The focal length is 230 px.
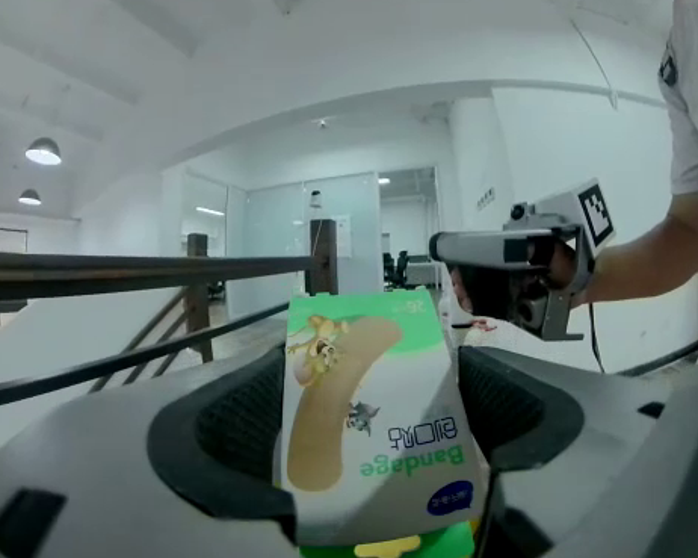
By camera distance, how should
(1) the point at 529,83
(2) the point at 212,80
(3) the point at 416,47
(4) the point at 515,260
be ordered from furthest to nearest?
1. (2) the point at 212,80
2. (3) the point at 416,47
3. (1) the point at 529,83
4. (4) the point at 515,260

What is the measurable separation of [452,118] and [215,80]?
144.29 inches

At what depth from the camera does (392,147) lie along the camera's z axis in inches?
146.13

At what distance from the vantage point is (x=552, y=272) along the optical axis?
152mm

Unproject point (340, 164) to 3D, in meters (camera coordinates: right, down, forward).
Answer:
(-0.190, -2.175, 3.997)

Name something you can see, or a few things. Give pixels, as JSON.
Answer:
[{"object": "bandage box", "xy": [376, 419]}]

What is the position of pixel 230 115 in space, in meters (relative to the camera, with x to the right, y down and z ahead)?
(-1.339, -1.707, 1.970)

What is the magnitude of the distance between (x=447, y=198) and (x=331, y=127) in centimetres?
269.5

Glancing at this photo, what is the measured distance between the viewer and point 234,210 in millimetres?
4437

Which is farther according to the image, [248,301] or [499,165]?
[248,301]

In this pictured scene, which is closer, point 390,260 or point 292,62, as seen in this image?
point 292,62

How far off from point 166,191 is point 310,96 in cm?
295.9

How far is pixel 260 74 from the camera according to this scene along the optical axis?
182.2 centimetres

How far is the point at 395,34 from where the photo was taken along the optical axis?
136.4cm

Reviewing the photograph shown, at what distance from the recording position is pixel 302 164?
13.769 ft

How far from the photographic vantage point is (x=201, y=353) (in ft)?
7.41

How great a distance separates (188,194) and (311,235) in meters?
3.40

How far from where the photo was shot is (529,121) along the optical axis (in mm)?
1184
